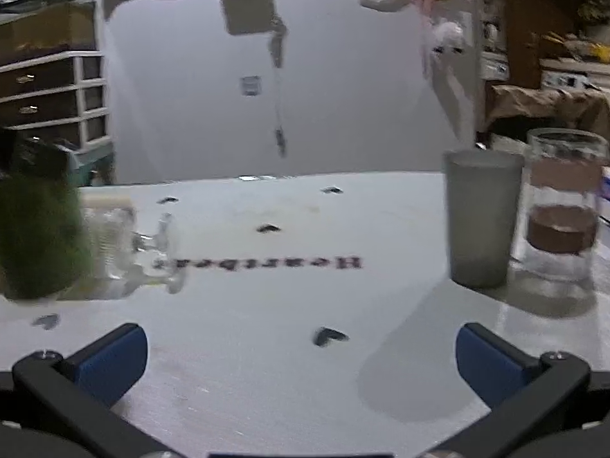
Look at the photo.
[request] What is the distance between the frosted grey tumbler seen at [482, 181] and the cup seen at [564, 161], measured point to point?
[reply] 8.0 cm
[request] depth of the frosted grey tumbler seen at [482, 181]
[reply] 36.8 cm
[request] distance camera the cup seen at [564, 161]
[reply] 36.3 cm
